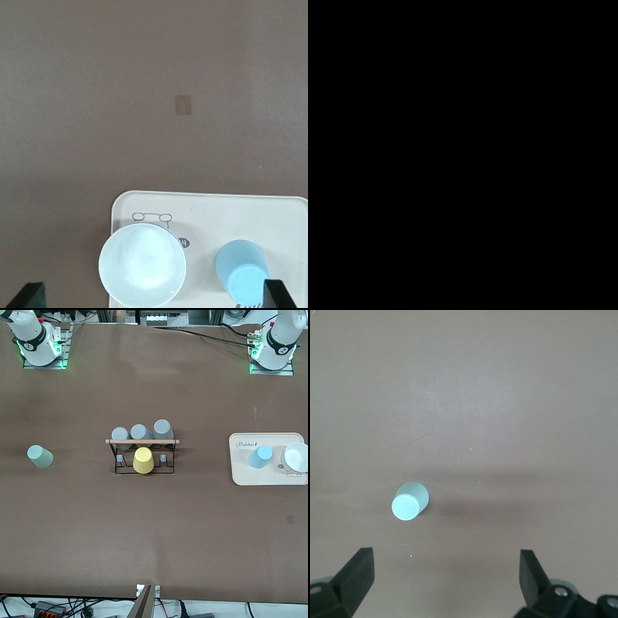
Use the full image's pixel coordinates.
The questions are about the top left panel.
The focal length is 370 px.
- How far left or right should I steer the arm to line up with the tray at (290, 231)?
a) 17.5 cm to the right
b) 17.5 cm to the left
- a
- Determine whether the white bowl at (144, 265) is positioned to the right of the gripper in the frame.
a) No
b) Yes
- a
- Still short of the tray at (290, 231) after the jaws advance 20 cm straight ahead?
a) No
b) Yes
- b
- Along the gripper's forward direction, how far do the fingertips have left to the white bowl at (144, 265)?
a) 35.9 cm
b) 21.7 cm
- a
